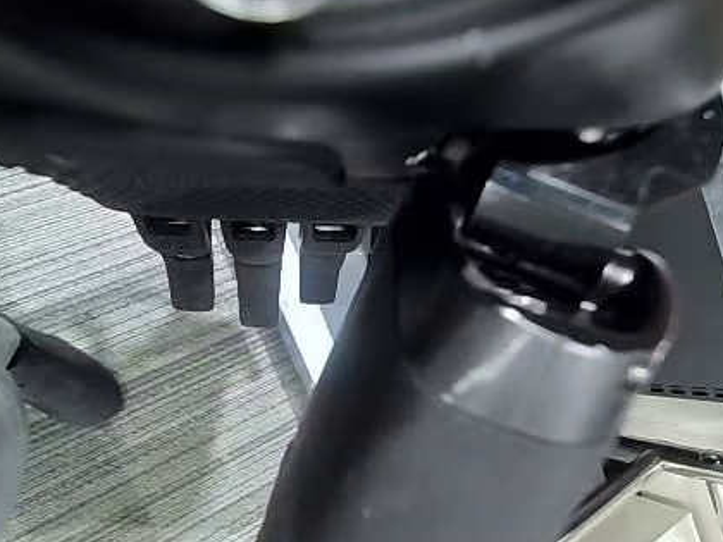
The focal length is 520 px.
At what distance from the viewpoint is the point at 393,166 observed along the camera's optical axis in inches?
2.51

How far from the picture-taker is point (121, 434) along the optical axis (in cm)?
55.1

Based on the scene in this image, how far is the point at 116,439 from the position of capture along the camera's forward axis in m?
0.55

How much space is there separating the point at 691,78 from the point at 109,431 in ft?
2.02

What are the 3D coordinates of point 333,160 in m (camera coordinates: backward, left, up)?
(-0.062, 0.004, 0.013)

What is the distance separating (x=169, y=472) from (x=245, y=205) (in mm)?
579

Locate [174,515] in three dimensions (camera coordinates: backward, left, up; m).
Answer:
(-0.564, 0.217, -0.283)

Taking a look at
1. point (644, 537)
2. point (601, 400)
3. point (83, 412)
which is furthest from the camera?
point (644, 537)

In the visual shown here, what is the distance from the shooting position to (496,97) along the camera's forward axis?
54mm

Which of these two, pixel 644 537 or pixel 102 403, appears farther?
pixel 644 537

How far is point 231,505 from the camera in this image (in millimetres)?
592

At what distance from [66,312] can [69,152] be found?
1.861 feet

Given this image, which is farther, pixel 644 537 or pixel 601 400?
pixel 644 537

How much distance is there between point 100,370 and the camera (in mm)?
513

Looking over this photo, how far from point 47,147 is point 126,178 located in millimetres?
10

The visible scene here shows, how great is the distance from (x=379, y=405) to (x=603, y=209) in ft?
0.11

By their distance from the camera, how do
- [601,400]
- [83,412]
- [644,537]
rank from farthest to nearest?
[644,537], [83,412], [601,400]

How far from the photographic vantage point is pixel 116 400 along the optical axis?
52.8 centimetres

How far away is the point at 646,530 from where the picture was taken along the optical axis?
0.66 meters

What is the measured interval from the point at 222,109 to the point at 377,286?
2.7 centimetres

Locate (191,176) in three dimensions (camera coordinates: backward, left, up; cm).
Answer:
(-6.7, 2.2, 1.2)

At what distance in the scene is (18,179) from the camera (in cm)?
54.3

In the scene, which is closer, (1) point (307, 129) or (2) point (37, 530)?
(1) point (307, 129)
